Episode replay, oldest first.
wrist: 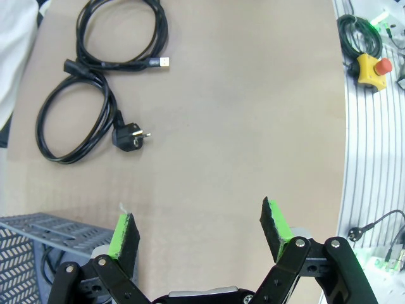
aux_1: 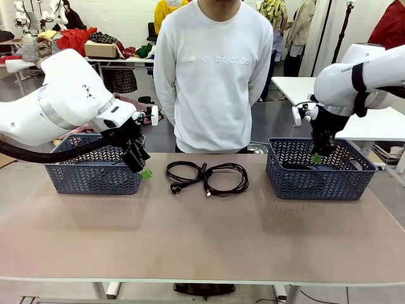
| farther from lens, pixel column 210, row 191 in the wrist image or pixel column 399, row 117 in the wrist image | Pixel column 399, row 117 in the wrist image |
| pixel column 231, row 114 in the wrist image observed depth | 33 cm |
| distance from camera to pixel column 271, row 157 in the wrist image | 32 cm |
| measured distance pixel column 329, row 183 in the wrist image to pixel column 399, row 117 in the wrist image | 42 cm |
